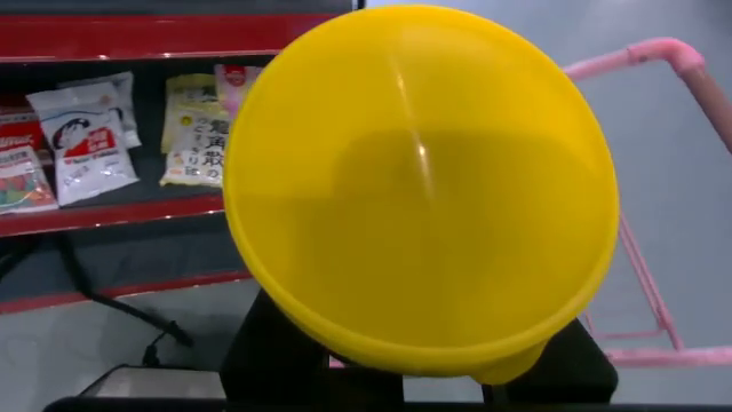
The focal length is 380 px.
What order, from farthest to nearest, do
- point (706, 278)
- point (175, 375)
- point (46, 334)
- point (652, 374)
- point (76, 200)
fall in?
point (706, 278) → point (652, 374) → point (46, 334) → point (175, 375) → point (76, 200)

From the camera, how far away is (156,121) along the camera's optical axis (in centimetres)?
79.5

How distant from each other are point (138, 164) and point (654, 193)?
180.0 cm

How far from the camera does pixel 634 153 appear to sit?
5.129ft

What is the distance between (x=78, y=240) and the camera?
1.064 metres

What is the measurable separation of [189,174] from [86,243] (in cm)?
57.4

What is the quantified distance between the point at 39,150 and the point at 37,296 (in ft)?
1.764

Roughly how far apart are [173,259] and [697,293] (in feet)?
5.998

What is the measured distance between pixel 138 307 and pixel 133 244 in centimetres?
19.3

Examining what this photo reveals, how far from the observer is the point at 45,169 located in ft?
2.322

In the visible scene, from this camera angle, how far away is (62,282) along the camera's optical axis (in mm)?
1028

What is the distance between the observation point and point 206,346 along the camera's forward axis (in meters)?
1.122

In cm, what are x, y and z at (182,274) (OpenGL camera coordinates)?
(-52.4, -18.5, -107.7)

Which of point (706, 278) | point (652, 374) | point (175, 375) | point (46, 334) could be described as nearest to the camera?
point (175, 375)

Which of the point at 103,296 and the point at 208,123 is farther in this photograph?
the point at 103,296

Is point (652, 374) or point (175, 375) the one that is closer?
point (175, 375)

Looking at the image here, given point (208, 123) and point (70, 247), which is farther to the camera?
point (70, 247)

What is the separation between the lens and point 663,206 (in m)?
1.522

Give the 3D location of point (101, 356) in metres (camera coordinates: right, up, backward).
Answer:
(-0.750, -0.415, -1.069)

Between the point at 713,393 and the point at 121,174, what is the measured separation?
1822 mm

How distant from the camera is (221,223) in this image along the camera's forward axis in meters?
1.132

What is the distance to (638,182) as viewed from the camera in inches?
60.36

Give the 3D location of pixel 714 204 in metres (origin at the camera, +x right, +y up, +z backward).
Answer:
(1.431, 0.024, -1.561)
